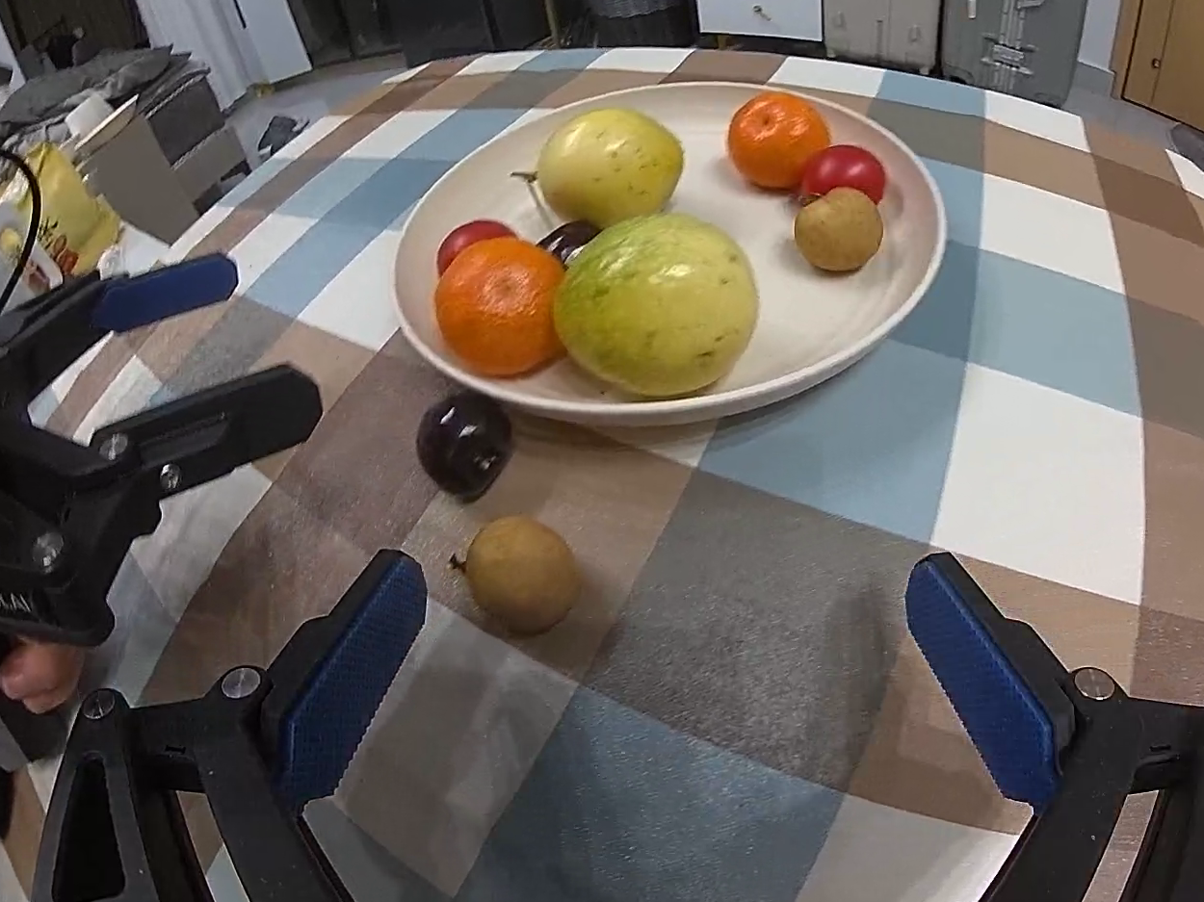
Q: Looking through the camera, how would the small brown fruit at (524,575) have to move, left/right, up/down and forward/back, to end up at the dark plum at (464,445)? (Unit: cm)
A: left 2.4 cm; up 2.9 cm; forward 2.9 cm
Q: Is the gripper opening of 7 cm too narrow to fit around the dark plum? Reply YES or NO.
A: NO
